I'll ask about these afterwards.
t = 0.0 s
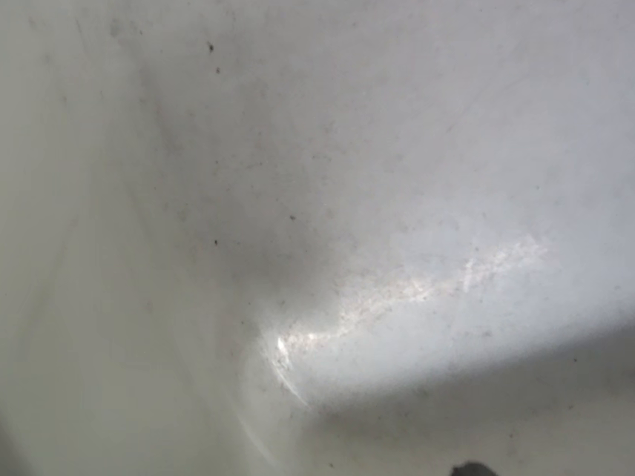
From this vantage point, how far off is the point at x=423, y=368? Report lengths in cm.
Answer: 15.2
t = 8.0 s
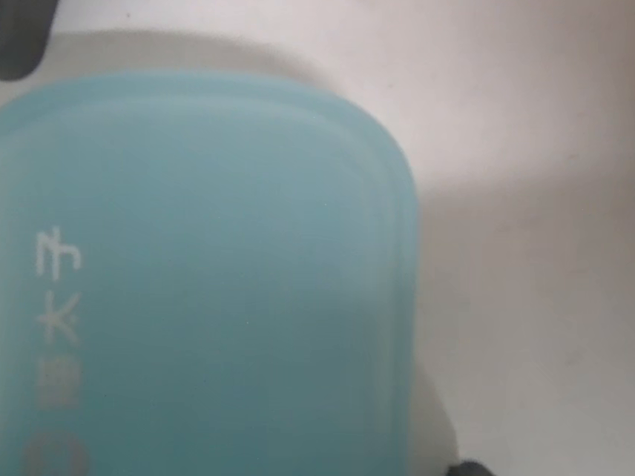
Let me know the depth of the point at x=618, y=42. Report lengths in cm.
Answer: 8.7
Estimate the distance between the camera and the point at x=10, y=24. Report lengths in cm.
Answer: 6.2
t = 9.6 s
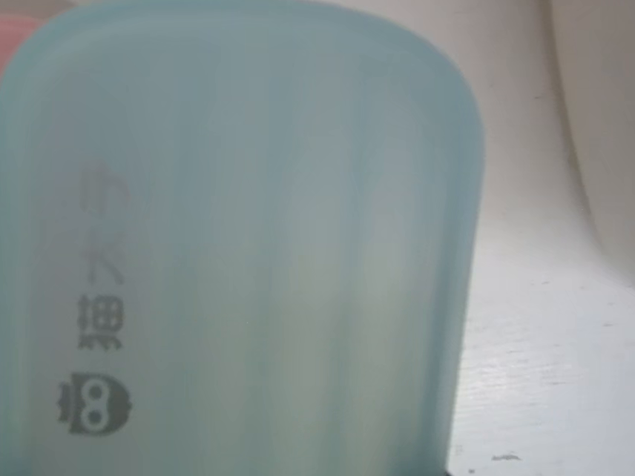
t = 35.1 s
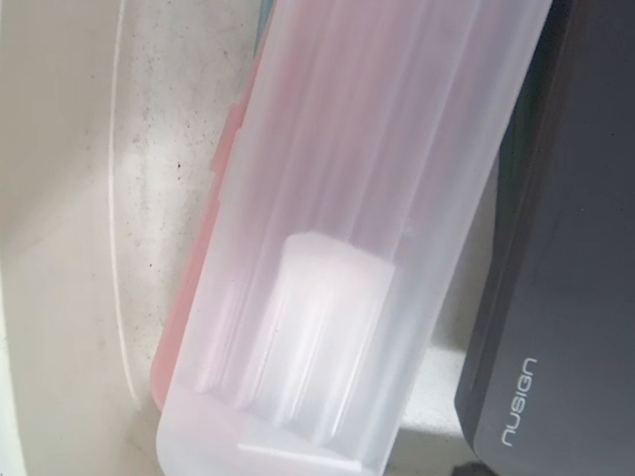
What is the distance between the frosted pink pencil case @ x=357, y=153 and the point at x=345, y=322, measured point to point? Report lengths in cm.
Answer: 5.0
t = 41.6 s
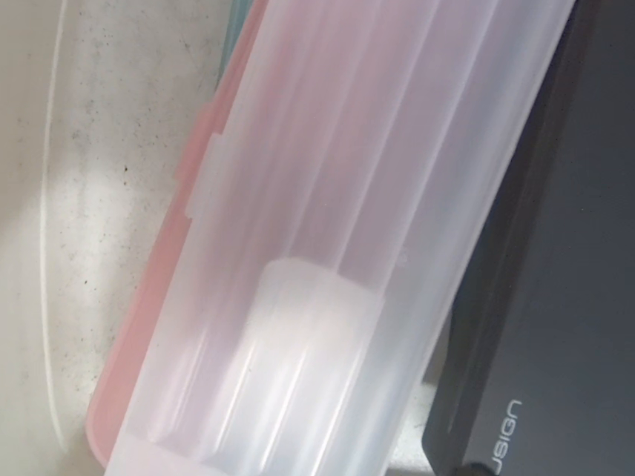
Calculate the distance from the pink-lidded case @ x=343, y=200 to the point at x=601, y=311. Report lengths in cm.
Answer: 7.9
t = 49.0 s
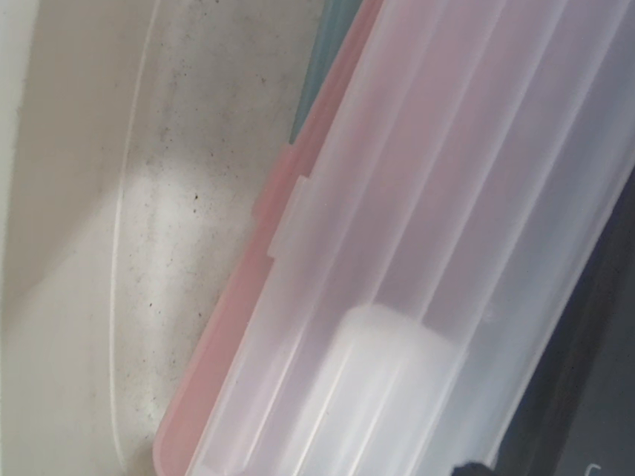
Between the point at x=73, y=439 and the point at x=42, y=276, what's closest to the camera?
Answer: point at x=42, y=276
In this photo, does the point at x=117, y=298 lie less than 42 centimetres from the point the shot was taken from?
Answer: yep
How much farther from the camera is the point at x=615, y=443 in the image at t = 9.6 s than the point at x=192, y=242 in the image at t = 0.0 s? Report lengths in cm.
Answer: 8.9
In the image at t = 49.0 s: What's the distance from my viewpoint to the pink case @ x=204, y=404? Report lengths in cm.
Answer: 15.1
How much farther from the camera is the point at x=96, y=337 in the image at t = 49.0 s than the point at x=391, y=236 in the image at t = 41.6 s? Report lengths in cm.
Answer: 3.7
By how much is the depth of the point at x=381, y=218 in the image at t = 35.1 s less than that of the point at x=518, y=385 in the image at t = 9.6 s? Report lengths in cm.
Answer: 5.0
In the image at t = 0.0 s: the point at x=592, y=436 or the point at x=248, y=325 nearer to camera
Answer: point at x=248, y=325
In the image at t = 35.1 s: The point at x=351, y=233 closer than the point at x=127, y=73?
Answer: yep
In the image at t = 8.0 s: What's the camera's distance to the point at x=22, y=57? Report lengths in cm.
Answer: 6.8
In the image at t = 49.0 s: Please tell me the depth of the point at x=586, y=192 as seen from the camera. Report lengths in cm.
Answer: 14.8
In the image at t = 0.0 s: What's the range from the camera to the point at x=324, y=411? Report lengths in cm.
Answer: 14.9
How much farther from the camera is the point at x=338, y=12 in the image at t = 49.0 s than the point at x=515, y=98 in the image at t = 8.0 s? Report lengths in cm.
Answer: 8.8
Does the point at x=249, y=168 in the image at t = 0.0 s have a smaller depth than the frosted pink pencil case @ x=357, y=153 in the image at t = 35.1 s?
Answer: yep
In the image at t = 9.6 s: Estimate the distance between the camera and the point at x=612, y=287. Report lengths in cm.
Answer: 20.8
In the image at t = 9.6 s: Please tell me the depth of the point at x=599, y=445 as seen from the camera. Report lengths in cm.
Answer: 21.7
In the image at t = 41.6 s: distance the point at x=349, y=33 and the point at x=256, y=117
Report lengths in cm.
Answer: 3.3
